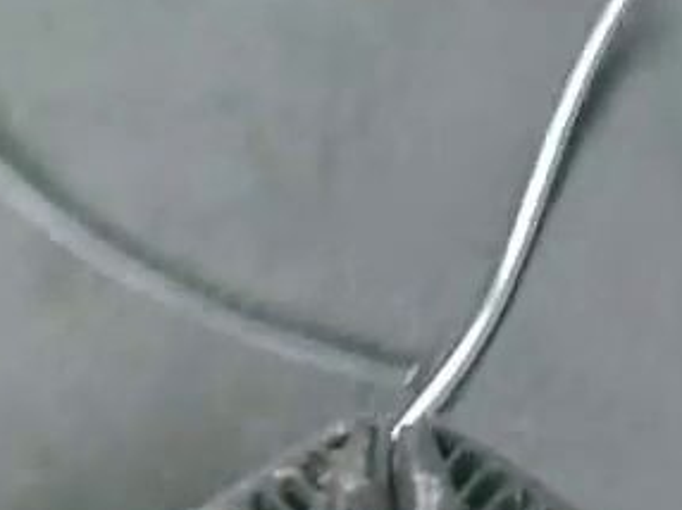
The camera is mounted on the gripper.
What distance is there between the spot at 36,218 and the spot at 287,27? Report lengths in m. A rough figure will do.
About 0.06m.
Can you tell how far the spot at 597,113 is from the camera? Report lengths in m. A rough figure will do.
The camera is 0.21m from the spot at 597,113.
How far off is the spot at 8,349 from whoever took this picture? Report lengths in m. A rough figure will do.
About 0.24m.
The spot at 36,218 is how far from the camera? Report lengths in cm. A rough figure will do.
23cm from the camera.
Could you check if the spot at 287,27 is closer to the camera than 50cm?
yes
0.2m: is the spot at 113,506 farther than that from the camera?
yes
